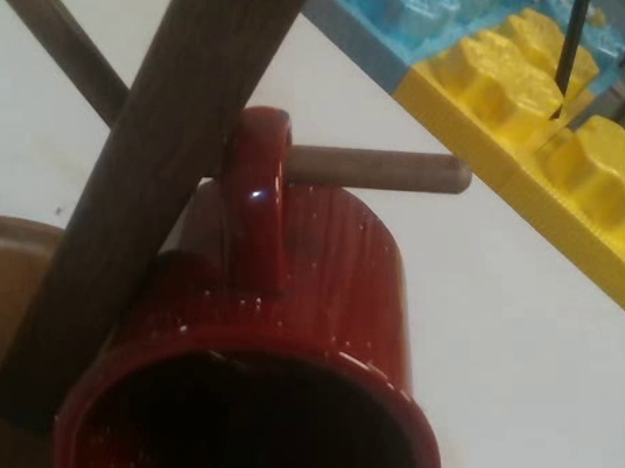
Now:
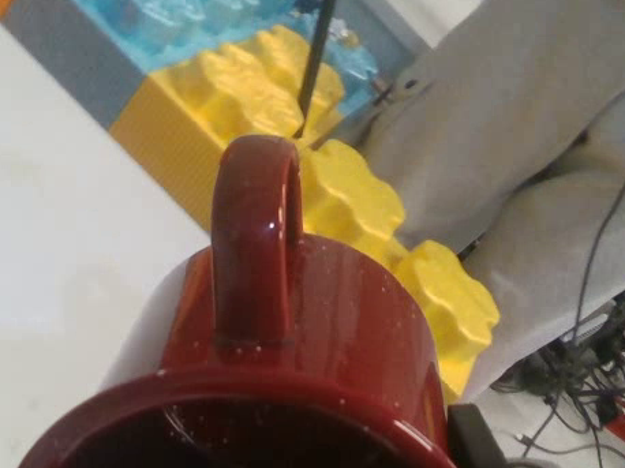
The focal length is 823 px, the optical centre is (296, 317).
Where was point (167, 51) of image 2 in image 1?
[425, 43]
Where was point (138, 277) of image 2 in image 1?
[457, 243]
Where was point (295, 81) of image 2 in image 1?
[550, 61]
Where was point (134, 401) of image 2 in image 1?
moved
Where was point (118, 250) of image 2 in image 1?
[435, 218]
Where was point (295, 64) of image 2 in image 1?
[547, 45]
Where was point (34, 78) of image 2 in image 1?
[344, 66]
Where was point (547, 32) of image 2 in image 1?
out of view
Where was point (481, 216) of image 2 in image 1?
out of view
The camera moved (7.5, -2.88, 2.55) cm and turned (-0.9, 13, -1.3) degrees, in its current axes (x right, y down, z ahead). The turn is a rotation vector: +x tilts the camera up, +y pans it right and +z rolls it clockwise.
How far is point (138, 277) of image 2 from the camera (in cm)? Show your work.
Match in image 1: (457, 243)
Lens distortion: small
With the camera's turn undone = (457, 243) rotated by (0.9, -13, 1.3) degrees = (270, 233)
Disparity in x = 270 - 138 = 132 px
Pixels from centre = 270 - 296 = -26 px
Depth = (focal length · move right - pixels from centre · move ahead) / disparity = (823 · 7.5 - (-26) · 2.55) / 132 = (6172.5 - (-66.3)) / 132 = 6238.8 / 132 = 47.3 cm
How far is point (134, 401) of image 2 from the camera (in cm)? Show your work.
Match in image 1: it moved, so can't triangulate
Depth by eye ≈ 13.2 cm
